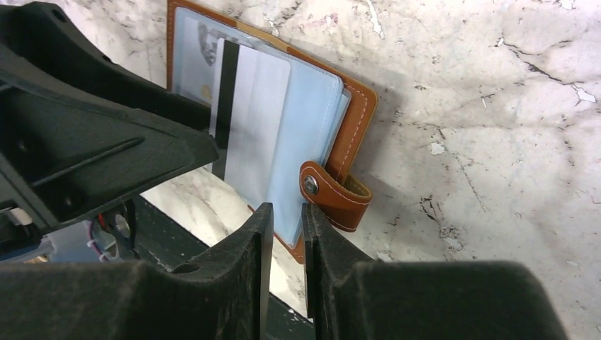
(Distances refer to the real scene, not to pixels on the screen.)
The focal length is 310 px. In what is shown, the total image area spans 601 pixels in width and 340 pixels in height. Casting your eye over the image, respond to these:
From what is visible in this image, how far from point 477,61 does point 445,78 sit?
12 mm

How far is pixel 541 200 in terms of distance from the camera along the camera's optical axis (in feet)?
0.384

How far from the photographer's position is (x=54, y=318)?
0.030 m

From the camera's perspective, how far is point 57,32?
0.165 m

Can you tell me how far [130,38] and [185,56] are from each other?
87mm

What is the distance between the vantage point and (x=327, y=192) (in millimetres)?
145

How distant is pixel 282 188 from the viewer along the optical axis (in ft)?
0.564

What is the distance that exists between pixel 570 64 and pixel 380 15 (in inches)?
2.78

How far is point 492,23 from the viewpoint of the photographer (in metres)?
0.110

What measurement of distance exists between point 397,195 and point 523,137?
0.188 ft

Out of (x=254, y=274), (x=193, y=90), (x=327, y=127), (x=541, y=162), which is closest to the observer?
(x=254, y=274)

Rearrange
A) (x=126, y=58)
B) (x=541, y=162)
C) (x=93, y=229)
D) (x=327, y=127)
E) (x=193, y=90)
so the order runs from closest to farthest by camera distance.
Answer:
(x=541, y=162) < (x=327, y=127) < (x=193, y=90) < (x=126, y=58) < (x=93, y=229)

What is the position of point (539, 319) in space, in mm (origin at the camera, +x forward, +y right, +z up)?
(31, 24, -15)

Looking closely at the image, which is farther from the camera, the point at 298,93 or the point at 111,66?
the point at 111,66

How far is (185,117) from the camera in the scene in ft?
0.630

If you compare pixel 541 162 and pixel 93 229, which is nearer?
pixel 541 162

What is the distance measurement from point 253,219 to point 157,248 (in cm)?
26.5

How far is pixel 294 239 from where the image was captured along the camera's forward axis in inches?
6.90

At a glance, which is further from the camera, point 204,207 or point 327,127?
point 204,207

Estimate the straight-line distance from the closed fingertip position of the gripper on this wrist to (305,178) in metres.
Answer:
0.018

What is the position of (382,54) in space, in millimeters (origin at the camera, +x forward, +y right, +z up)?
(135, 35, 52)

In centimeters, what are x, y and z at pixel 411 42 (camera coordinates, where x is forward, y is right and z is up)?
(12.7, 4.5, 5.4)

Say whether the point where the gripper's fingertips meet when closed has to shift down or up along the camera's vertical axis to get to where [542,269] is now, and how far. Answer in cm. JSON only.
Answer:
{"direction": "down", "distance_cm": 2.1}

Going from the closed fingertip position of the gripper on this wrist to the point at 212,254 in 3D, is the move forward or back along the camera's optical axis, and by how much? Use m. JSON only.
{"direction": "back", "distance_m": 0.064}

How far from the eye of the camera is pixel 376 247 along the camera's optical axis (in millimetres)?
168

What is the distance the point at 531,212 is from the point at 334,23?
0.117 meters

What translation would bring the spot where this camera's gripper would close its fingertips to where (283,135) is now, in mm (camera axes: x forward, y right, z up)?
(12, -3, 37)
